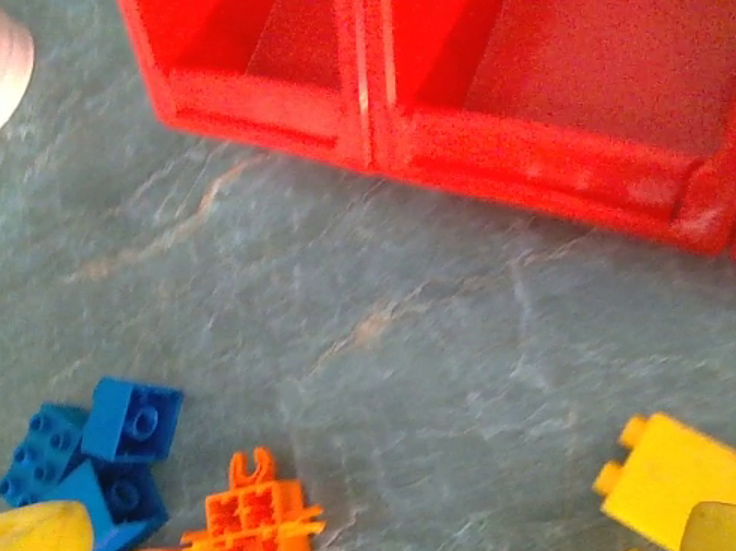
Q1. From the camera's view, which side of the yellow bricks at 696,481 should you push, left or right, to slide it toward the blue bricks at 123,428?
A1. right

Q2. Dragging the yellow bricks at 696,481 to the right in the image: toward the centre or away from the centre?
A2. away from the centre

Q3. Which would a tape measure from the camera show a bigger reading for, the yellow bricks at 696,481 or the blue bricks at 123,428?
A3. the blue bricks

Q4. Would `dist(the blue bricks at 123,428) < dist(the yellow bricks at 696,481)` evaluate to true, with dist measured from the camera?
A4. no

